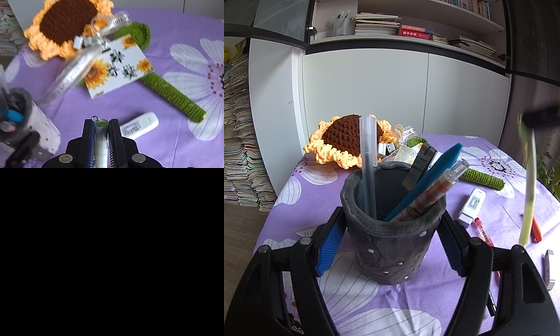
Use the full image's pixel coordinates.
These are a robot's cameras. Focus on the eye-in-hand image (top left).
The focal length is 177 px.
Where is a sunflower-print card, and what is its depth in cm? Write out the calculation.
Pixel: (119, 66)
Endpoints: (84, 78), (142, 52)
Apparent span = sqrt((142 - 84)**2 + (78 - 52)**2) = 64 px
Actual span ~ 10.5 cm
Distance = focal length * actual span / apparent span = 177 * 10.5 / 64 = 29.0 cm
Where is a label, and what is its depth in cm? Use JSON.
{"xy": [131, 129], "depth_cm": 23.1}
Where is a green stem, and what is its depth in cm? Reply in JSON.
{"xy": [174, 97], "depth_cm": 24.5}
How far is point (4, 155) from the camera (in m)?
0.246
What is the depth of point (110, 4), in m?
0.365
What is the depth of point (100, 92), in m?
0.270
